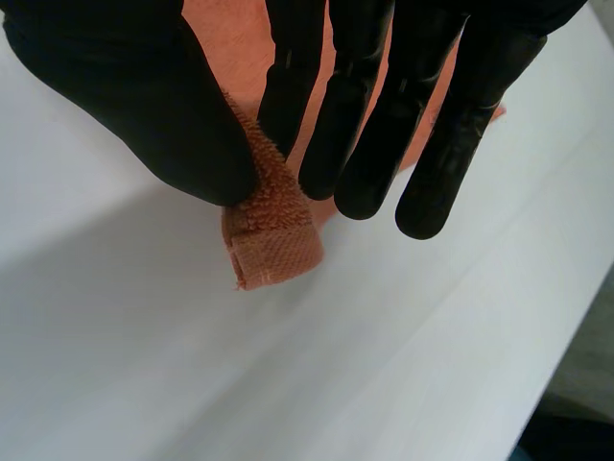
What's the depth to the spot at pixel [96, 170]? No need to be exact. Write numbers in words.
Answer:
nineteen centimetres
Please determine whether the spot at pixel [482, 170] is closer to the camera than the spot at pixel [35, 93]. Yes or no?
Answer:
no
How far is the spot at pixel [122, 287] from me, looking through this camera? No need to be exact. Write numbers in words.
Answer:
nineteen centimetres
Where along the depth axis is the spot at pixel [485, 181], counting from the camera? No need to be exact. Write numbers in words.
Answer:
thirty-four centimetres
How far does the spot at pixel [474, 327] lie from the point of view of this shot? No need to be exact. Write numbers in words.
Answer:
thirty centimetres
Distance of the spot at pixel [331, 213] from the lens? No need to be exact. Write numbers in words.
Answer:
twenty-five centimetres
Compute the norm of the vector from the spot at pixel [482, 170] to the spot at pixel [331, 213]. No need to be exact. Write numbers in words.
Answer:
seventeen centimetres
